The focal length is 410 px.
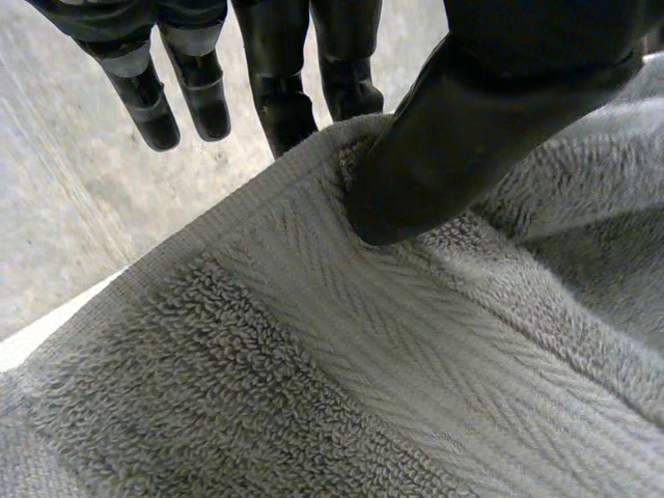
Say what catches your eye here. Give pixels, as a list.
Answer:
- hem [342,342]

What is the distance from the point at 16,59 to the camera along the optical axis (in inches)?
18.53

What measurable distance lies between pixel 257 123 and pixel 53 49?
30.2 cm

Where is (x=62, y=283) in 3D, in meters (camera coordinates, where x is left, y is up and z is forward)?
(0.345, -0.040, 0.516)

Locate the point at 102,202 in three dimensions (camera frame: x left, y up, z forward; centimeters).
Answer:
(31.0, 6.7, 54.4)

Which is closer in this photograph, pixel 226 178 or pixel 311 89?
pixel 226 178

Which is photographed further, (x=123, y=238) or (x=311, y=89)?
(x=311, y=89)

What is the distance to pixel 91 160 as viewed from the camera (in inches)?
20.95

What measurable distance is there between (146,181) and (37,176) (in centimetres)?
13.0

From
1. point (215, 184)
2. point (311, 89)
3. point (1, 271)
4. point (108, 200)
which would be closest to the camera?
point (1, 271)

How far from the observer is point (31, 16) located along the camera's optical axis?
0.48m

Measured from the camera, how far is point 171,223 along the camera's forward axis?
614 mm

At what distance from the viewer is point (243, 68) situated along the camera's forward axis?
681mm

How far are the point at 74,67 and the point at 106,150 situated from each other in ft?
0.34

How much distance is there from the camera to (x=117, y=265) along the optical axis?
0.56m

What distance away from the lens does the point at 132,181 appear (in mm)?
569

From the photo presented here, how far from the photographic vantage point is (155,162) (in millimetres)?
589

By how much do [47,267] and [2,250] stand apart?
0.05m
